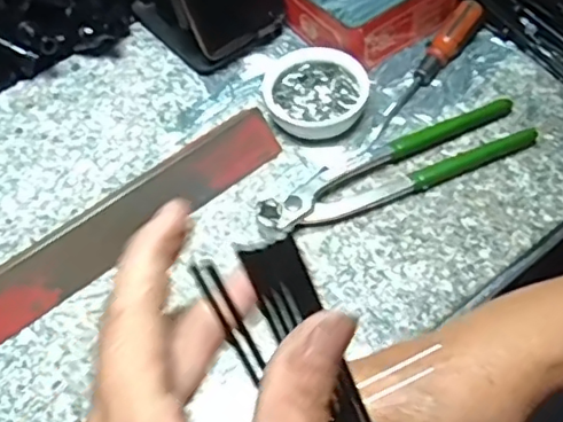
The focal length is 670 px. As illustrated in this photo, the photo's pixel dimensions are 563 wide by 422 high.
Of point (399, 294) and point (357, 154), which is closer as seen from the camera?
point (399, 294)

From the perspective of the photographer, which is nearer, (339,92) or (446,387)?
(446,387)

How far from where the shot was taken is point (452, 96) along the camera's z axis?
49.7 centimetres

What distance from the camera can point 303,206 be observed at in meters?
0.433

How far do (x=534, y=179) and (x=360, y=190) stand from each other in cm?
11.7

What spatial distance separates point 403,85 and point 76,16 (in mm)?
266

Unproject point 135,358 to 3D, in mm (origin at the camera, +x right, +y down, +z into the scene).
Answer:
(-36, 36, 166)

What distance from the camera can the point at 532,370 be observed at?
0.273m

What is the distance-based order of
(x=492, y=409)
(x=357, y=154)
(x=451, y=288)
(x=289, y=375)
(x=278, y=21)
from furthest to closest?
(x=278, y=21)
(x=357, y=154)
(x=451, y=288)
(x=492, y=409)
(x=289, y=375)

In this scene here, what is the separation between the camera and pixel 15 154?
49.2 cm

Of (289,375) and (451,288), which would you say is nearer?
(289,375)

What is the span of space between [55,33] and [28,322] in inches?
10.06

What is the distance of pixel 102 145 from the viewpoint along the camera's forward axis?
0.493 meters

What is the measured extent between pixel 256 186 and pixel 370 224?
0.083m

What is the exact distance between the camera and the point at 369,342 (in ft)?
1.288

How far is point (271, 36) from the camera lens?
21.24 inches

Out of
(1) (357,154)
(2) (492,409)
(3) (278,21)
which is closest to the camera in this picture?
(2) (492,409)

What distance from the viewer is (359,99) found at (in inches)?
18.69

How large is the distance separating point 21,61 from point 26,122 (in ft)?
0.179

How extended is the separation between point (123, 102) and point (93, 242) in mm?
137

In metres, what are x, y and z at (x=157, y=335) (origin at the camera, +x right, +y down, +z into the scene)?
(-0.032, 0.032, 0.174)

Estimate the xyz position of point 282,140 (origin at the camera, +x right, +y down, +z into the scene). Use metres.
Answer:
(0.001, -0.050, 0.477)

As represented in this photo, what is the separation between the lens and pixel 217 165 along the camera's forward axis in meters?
0.458
